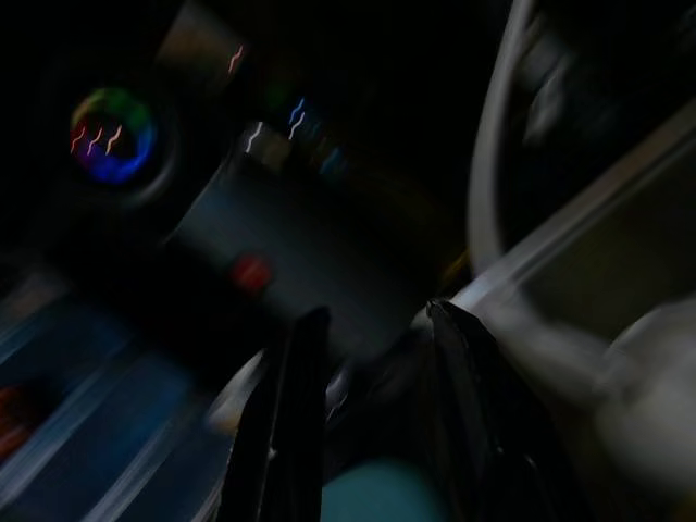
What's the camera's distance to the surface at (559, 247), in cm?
39.0cm
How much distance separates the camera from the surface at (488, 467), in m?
0.068m
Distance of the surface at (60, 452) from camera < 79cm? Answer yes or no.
Yes
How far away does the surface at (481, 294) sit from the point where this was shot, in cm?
41.6cm
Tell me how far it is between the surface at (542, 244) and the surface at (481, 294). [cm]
7.0cm
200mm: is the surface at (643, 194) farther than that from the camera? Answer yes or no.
Yes
